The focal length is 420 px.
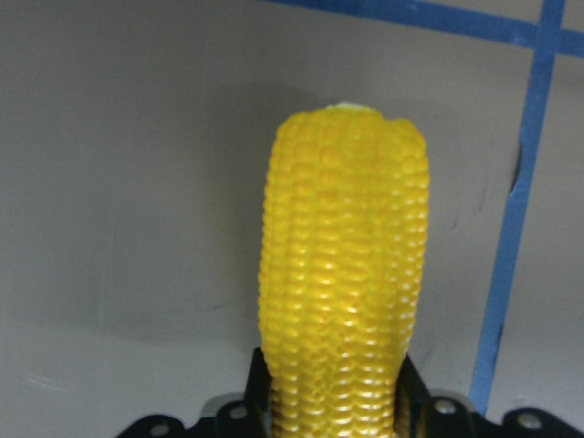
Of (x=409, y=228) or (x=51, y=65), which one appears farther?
(x=51, y=65)

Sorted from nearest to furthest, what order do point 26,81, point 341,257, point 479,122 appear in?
point 341,257, point 26,81, point 479,122

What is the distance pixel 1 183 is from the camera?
0.153 m

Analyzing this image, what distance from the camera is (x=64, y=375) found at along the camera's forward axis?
16.6 centimetres

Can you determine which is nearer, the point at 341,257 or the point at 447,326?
the point at 341,257

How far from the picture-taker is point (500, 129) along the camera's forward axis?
171 mm

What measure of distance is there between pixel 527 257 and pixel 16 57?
21.4 centimetres

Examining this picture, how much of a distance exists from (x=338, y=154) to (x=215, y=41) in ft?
0.235

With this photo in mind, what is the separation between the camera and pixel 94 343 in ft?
0.542

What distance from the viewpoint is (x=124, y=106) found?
154mm

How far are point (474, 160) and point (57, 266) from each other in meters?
0.169

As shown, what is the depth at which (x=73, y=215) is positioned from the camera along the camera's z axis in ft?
0.516

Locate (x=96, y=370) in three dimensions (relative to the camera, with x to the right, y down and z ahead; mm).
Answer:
(-79, 60, 167)

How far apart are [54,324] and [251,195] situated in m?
0.091

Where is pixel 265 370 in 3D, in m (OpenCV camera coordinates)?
(-0.010, 0.050, 0.137)

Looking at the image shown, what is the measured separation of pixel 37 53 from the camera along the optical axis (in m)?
0.148

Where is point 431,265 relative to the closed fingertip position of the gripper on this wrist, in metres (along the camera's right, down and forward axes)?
(0.045, -0.039, 0.016)

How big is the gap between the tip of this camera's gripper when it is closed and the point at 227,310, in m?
0.046

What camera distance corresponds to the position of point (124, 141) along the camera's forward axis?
156mm

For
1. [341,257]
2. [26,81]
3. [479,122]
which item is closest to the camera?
[341,257]

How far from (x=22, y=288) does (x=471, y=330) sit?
0.183 meters

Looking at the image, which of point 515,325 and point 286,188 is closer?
point 286,188

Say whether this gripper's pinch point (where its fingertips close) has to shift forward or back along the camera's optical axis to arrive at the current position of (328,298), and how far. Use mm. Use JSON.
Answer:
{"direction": "back", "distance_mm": 38}

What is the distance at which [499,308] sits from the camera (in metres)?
0.183

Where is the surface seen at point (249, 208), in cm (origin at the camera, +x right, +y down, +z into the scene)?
(-1.8, -0.4, 16.4)

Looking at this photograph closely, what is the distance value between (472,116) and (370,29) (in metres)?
0.053

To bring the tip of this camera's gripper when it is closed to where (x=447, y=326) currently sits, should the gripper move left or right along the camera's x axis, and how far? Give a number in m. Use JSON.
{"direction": "right", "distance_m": 0.053}
